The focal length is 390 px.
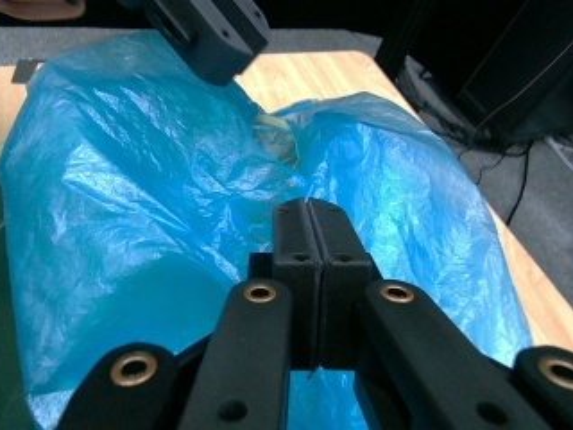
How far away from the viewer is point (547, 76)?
132.9 cm

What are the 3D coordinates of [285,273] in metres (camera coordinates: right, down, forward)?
(0.000, 0.012, 0.080)

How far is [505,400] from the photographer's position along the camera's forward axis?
0.162 feet

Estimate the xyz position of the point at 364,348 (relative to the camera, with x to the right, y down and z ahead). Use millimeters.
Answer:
(15, 26, 75)

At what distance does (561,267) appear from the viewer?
4.398 ft

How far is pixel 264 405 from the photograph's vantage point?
4.8cm

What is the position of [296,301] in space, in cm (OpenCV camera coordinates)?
(0.2, 1.8, 8.1)

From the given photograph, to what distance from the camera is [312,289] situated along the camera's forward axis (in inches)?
3.17

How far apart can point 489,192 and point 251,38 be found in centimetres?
153.9

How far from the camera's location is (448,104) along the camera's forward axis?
1.68 meters

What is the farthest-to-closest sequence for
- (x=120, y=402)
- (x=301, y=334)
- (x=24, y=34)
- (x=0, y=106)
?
(x=24, y=34), (x=0, y=106), (x=301, y=334), (x=120, y=402)

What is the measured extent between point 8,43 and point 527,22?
1.67 meters

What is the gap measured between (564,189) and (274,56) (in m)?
1.51

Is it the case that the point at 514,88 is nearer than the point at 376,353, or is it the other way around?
the point at 376,353

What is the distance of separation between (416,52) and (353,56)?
3.667ft

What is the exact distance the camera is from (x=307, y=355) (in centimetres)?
8.2

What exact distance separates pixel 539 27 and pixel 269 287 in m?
1.55

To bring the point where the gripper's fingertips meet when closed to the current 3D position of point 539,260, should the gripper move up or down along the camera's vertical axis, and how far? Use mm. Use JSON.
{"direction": "down", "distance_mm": 145}

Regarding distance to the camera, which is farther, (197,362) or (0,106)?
(0,106)

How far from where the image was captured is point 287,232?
0.10 metres

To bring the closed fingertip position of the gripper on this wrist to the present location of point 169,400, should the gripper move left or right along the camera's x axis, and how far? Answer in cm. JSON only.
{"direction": "left", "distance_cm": 1.9}

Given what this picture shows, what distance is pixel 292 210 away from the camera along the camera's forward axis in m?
0.11

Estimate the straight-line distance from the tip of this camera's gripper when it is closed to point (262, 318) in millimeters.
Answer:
48

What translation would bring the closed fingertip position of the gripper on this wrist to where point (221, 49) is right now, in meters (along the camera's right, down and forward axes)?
(-0.027, -0.070, 0.030)

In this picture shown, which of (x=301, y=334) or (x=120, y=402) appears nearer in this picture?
(x=120, y=402)

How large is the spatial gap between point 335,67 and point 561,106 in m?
1.31

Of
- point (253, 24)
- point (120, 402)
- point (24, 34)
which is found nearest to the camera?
point (120, 402)
